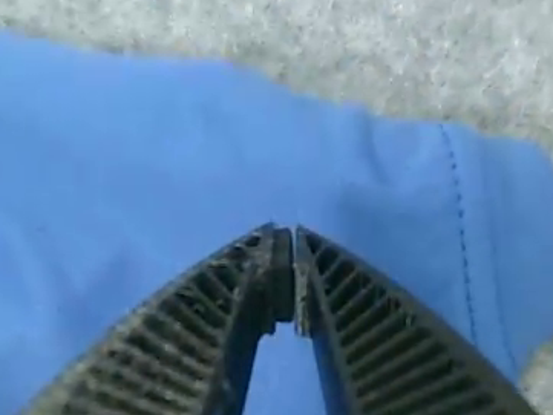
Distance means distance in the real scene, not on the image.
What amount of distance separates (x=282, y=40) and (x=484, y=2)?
0.051 meters

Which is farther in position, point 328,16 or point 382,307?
point 328,16

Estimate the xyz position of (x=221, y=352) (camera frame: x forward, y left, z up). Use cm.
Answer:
(9.9, 0.7, -2.0)

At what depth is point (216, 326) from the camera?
0.107 metres

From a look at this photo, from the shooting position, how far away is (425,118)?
0.170 meters

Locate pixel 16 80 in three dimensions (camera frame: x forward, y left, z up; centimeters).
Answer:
(16.7, 6.0, 3.0)

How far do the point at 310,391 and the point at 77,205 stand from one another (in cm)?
7.1

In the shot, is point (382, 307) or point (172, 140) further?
point (172, 140)

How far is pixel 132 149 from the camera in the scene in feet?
0.536

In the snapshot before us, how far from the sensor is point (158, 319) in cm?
10.5

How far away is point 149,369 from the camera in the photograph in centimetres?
9.6

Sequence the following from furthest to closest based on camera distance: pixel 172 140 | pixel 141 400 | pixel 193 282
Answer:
1. pixel 172 140
2. pixel 193 282
3. pixel 141 400

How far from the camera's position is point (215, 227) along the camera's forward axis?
0.162 m

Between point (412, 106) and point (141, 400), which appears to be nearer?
point (141, 400)

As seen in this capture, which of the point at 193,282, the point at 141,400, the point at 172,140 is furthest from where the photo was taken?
the point at 172,140

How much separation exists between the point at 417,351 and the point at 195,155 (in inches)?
3.24

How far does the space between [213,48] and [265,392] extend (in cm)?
8.5

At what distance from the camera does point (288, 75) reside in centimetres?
17.1

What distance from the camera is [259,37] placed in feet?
0.556

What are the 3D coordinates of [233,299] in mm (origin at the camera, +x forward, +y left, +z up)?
(111, 7, -14)

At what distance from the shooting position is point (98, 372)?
3.77 inches

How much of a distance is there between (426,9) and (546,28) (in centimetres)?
3.1

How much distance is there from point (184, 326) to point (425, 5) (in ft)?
0.342
